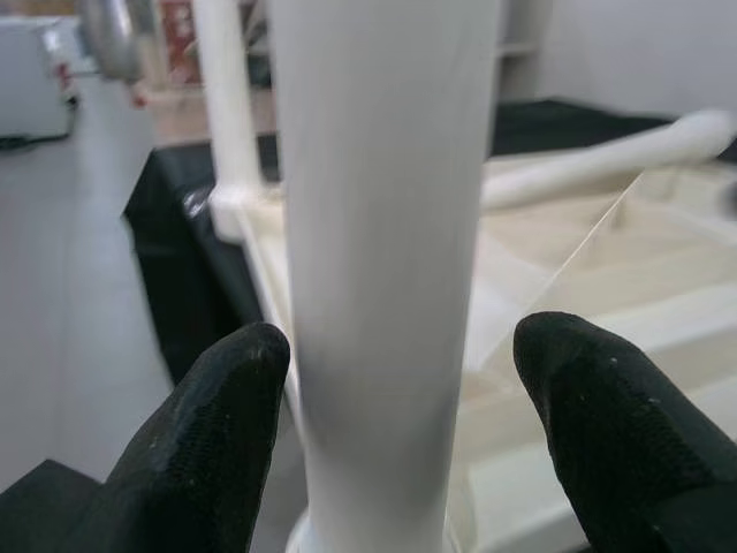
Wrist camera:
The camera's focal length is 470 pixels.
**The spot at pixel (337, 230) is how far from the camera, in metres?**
0.080

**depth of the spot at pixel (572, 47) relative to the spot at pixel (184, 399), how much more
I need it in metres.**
0.794

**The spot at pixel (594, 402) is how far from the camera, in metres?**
0.073

